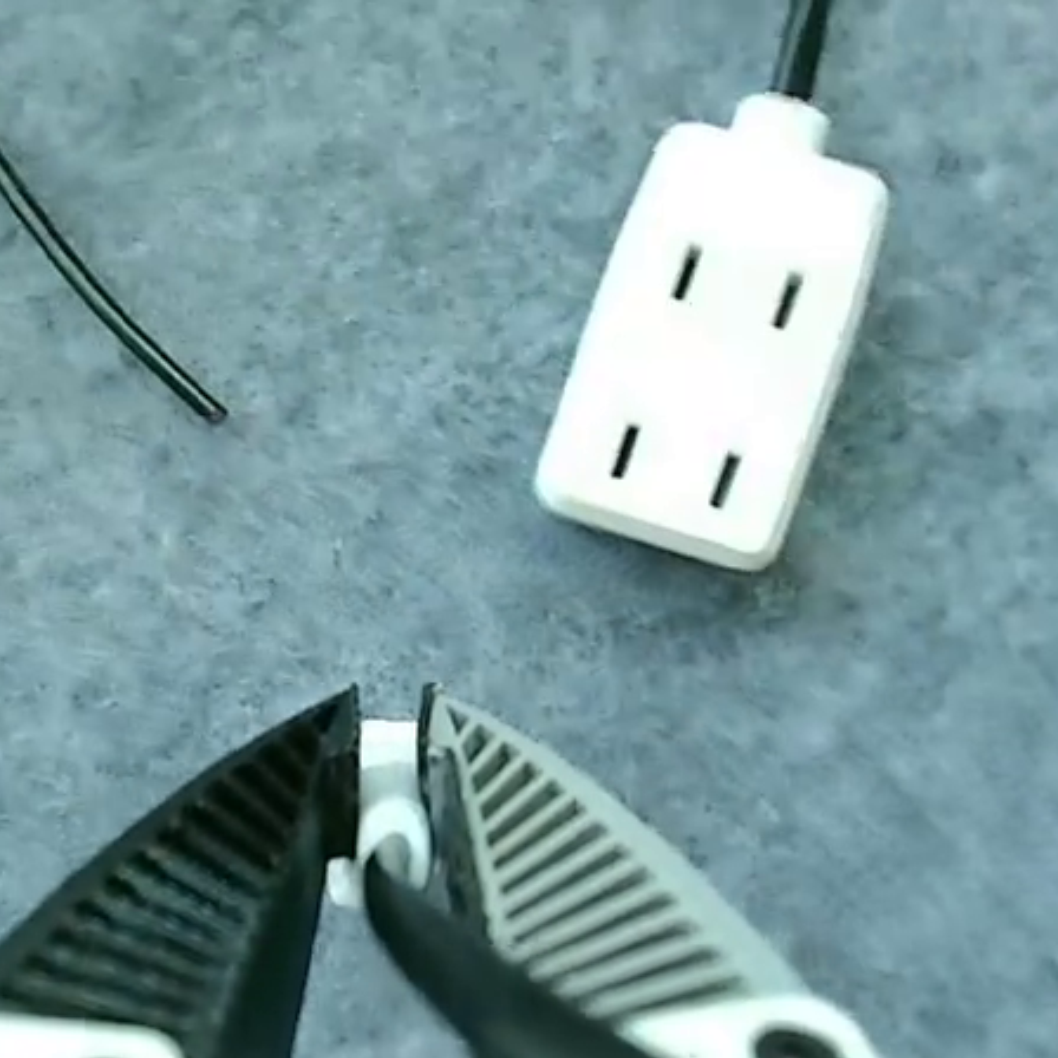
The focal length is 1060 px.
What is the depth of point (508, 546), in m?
0.15
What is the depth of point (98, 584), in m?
0.17
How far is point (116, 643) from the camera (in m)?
0.17
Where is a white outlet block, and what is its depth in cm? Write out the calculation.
Position in the image: (709, 343)
Endpoints: (650, 541), (798, 99)
Apparent span = √((798 − 650)² + (541 − 99)²) = 466 px
Physical span ≈ 5.6 cm
Distance from the camera = focal length × physical span ÷ apparent span = 1060 × 5.6 ÷ 466 = 12.7 cm
